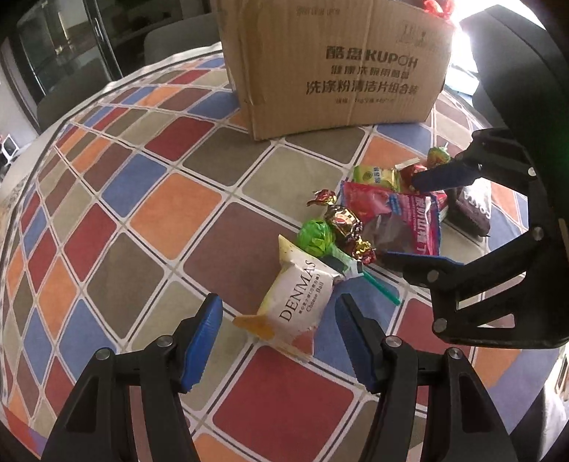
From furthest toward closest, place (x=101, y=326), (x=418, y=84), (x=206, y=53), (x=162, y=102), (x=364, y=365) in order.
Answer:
(x=206, y=53), (x=162, y=102), (x=418, y=84), (x=101, y=326), (x=364, y=365)

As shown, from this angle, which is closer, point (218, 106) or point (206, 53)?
point (218, 106)

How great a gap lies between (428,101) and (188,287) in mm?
310

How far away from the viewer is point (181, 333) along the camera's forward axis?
0.078 metres

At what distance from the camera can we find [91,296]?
5.33 inches

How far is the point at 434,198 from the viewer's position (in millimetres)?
153

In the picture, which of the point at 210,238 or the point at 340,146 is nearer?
the point at 210,238

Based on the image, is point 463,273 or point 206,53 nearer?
point 463,273

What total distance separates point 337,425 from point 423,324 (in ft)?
0.285

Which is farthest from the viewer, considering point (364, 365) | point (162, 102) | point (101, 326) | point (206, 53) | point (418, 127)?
point (206, 53)

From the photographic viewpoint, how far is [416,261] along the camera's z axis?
0.110 meters

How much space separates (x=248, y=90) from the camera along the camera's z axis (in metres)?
0.151

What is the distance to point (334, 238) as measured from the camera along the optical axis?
5.37 inches

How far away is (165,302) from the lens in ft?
0.448

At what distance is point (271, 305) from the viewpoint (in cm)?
11.0

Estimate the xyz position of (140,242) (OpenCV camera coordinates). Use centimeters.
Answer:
(-11.9, 0.8, 15.9)

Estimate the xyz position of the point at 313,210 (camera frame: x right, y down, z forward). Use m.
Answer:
(0.022, -0.016, 0.169)

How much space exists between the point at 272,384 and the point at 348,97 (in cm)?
23.5

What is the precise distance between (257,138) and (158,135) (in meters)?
0.136

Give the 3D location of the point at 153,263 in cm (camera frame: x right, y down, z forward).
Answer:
(-10.0, 2.4, 15.0)

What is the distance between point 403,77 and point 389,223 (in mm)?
154

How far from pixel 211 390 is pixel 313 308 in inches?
3.27

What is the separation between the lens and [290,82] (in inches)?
6.02
